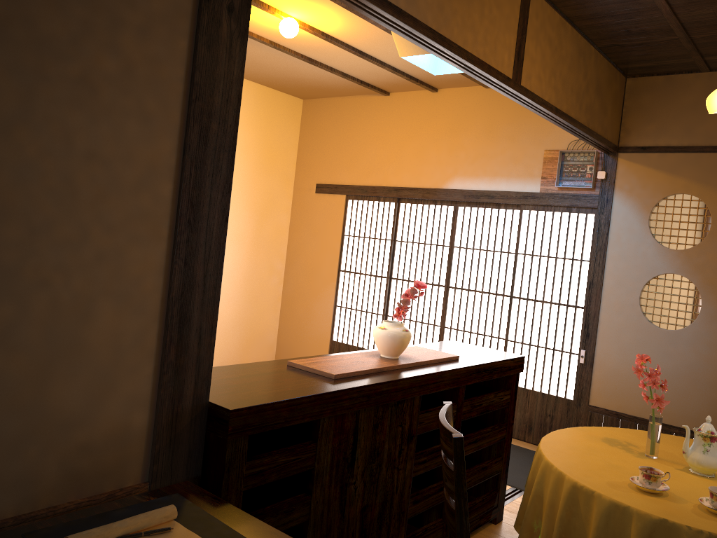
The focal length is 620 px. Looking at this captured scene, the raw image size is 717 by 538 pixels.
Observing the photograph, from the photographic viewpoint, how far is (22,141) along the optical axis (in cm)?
147

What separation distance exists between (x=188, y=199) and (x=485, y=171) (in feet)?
13.7

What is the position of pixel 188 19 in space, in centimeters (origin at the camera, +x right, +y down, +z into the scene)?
(-49, -66, 179)

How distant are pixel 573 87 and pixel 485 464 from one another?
8.00 feet

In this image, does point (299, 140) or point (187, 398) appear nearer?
point (187, 398)

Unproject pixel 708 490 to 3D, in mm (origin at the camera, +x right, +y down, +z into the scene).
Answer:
(1391, 953, 2469)

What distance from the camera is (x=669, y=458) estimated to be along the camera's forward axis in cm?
284

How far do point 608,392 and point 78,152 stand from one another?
4420 millimetres

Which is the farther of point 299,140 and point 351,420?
point 299,140

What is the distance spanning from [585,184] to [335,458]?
11.6 feet

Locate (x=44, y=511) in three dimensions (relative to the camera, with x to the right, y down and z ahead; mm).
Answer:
(-802, 664, 1585)

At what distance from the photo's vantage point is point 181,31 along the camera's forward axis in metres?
1.77

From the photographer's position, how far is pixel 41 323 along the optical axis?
1.55m

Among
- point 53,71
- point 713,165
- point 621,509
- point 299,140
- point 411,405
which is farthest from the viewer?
point 299,140

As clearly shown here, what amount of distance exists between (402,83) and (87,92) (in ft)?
15.1

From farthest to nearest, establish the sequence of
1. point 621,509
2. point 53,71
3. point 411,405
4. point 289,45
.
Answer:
point 289,45
point 411,405
point 621,509
point 53,71

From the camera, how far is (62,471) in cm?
163

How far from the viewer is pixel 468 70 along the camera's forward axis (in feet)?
10.3

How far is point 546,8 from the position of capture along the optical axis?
143 inches

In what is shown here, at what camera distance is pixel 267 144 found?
675 cm

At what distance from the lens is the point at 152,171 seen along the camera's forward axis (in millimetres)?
1746

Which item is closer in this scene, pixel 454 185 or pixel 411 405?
pixel 411 405

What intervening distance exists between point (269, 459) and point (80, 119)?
122 cm
